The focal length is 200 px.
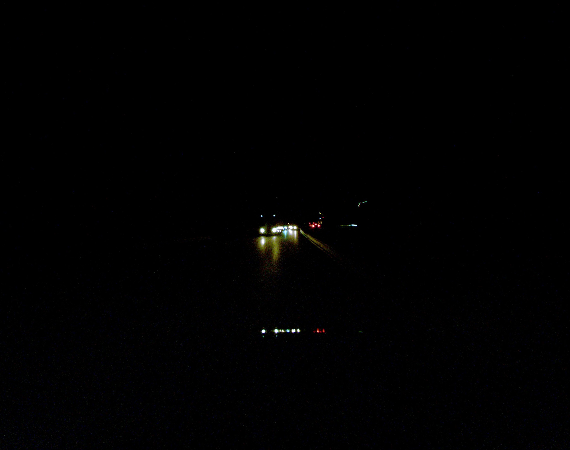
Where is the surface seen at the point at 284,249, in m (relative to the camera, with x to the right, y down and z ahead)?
(-0.11, 1.47, 13.33)

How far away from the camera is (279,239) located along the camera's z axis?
22450 mm

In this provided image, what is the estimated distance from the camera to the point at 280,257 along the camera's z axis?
10.2 metres

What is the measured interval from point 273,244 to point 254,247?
1.94m

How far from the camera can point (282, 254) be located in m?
11.3

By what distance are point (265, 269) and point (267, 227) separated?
77.4 feet

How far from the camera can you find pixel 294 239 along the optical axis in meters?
22.7

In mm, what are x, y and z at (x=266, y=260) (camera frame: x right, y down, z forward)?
(-924, 1565, 9457)

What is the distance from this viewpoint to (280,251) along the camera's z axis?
1238 centimetres

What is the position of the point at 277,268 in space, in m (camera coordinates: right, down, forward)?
(-0.31, 1.57, 7.56)

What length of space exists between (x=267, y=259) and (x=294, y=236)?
18684 mm

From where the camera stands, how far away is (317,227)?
5179 cm

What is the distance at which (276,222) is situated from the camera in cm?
3134

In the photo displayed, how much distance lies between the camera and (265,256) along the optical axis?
10.8 metres

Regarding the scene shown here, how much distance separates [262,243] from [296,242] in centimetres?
324

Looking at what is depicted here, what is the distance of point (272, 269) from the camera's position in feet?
24.8
